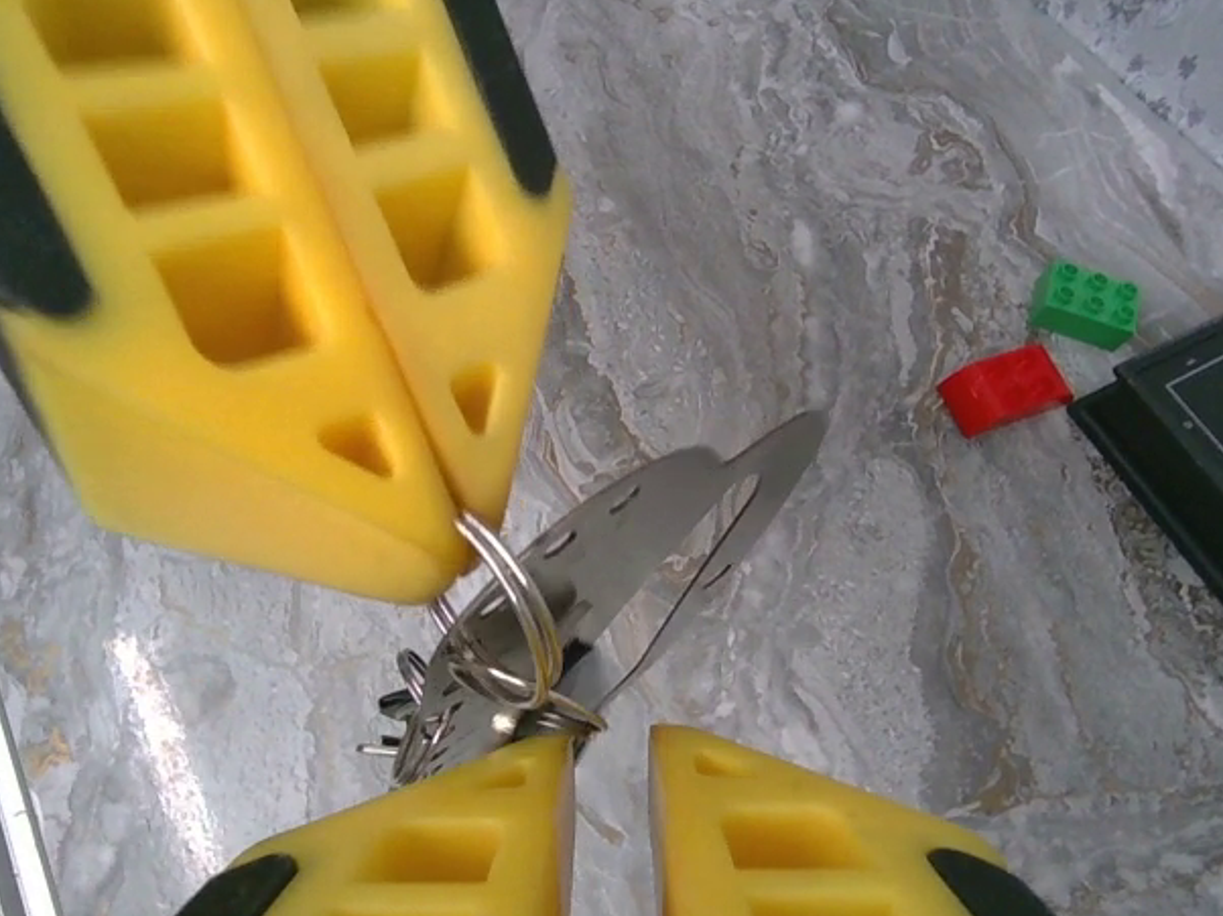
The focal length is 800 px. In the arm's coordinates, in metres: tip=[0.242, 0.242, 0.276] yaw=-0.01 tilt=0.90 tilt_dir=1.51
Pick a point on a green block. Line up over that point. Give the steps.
Green block: pixel (1085, 305)
Spot straight below the gripper: (572, 829)
Offset right in the image ≈ 0.269 m
Offset up in the image ≈ 0.248 m
Image right, in the arm's axes = (cos(yaw), sin(yaw)) = (cos(-0.01), sin(-0.01)) = (1.000, -0.010)
Image up, in the arm's axes = (-sin(yaw), cos(yaw)) = (0.010, 1.000)
Move = offset right × image right + offset up × image up = 0.269 × (1.000, -0.010) + 0.248 × (0.010, 1.000) = (0.271, 0.245) m
Target = tip + move = (0.242, 0.242) + (0.271, 0.245) = (0.513, 0.487) m
Distance to move = √(0.271² + 0.245²) = 0.365 m
Lined up to begin with (within 0.02 m)? 0.365 ≥ 0.02, so no
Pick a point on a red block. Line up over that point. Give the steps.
Red block: pixel (1018, 384)
Spot straight below the gripper: (572, 829)
Offset right in the image ≈ 0.222 m
Offset up in the image ≈ 0.200 m
Image right, in the arm's axes = (cos(yaw), sin(yaw)) = (cos(-0.01), sin(-0.01)) = (1.000, -0.010)
Image up, in the arm's axes = (-sin(yaw), cos(yaw)) = (0.010, 1.000)
Move = offset right × image right + offset up × image up = 0.222 × (1.000, -0.010) + 0.200 × (0.010, 1.000) = (0.224, 0.198) m
Target = tip + move = (0.242, 0.242) + (0.224, 0.198) = (0.466, 0.440) m
Distance to move = √(0.224² + 0.198²) = 0.299 m
Lined up to begin with (within 0.02 m)? 0.299 ≥ 0.02, so no
